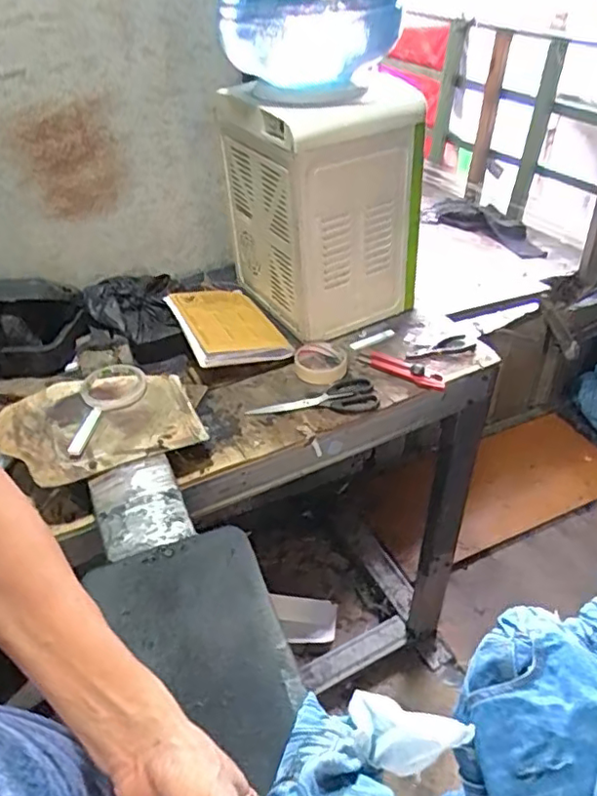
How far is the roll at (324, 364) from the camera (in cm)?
93.7
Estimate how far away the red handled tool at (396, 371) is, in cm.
92.6
